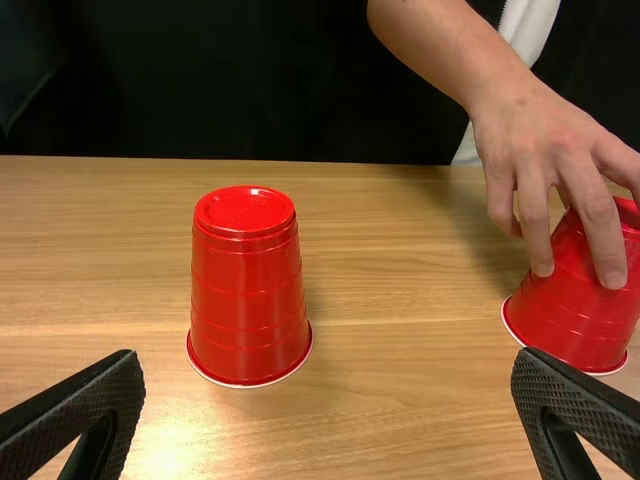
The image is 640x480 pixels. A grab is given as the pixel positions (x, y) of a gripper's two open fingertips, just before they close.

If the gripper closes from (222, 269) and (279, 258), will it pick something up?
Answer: No

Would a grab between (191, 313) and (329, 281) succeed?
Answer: No

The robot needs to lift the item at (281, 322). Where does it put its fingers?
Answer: [[172, 259], [316, 254]]

